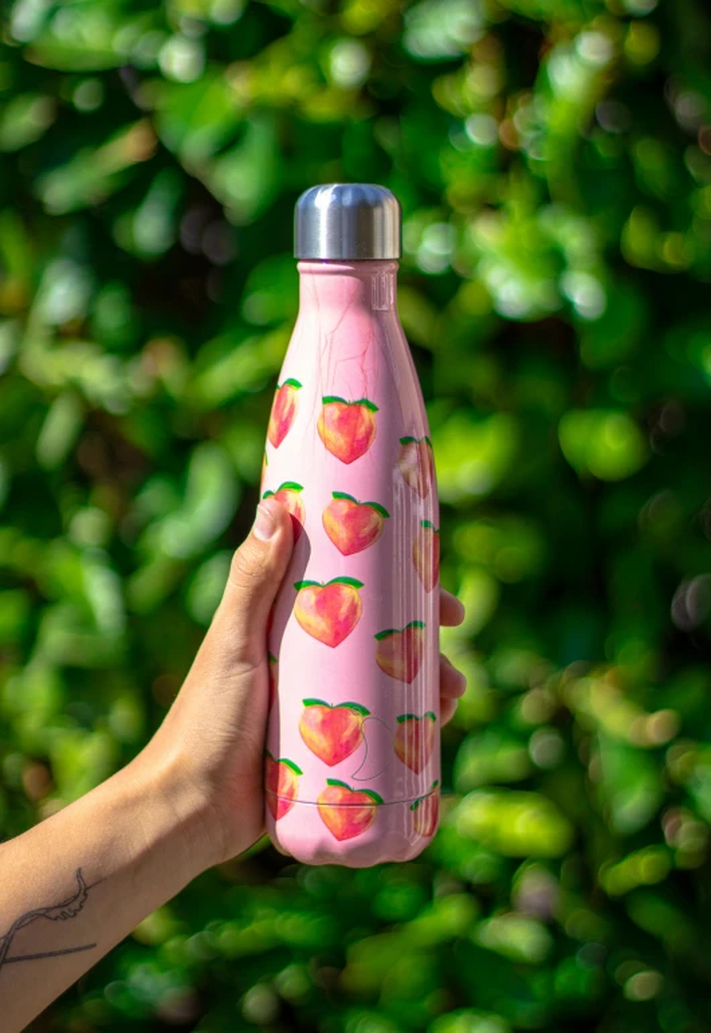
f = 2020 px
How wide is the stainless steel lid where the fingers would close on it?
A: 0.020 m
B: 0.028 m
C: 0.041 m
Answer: C
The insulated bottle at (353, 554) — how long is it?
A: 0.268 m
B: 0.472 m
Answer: A
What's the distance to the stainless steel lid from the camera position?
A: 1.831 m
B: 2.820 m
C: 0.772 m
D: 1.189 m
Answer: C
